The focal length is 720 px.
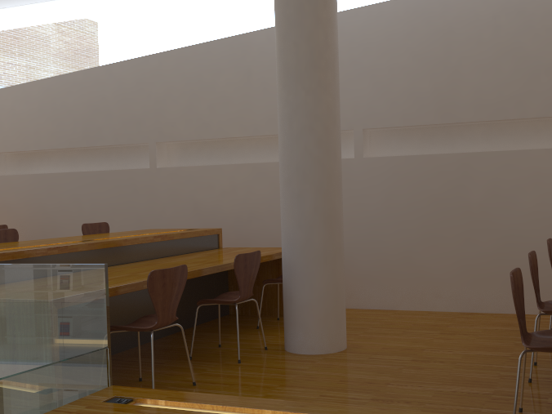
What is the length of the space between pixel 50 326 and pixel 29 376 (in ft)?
1.71

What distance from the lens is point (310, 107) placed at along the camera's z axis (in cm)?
474

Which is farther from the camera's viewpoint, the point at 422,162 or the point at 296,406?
the point at 422,162

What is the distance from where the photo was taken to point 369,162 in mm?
6535

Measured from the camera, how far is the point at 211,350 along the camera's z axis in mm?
5012

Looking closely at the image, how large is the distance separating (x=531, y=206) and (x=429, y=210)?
857mm

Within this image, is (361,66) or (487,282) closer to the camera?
(487,282)

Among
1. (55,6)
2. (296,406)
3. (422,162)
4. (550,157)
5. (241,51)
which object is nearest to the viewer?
(296,406)

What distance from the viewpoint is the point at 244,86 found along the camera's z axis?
7024mm

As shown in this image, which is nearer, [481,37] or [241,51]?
[481,37]

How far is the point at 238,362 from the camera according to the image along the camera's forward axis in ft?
15.1

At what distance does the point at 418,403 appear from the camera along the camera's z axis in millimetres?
3569

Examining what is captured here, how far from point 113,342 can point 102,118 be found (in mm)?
3361

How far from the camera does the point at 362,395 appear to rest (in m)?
3.75

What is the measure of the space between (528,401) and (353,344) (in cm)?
168

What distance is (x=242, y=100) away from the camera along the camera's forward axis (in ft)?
23.1

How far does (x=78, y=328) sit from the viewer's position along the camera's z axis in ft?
10.8

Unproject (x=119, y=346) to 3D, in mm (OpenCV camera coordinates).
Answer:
(-1087, 972, 5056)

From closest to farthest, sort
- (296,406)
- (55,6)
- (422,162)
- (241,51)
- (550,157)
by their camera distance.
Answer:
(296,406), (550,157), (422,162), (241,51), (55,6)

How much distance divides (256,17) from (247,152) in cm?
131

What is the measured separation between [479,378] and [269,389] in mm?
1176

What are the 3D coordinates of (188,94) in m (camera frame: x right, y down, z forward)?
(-0.87, -1.12, 7.28)

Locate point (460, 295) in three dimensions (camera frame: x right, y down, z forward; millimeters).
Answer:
(1607, 766, 6231)
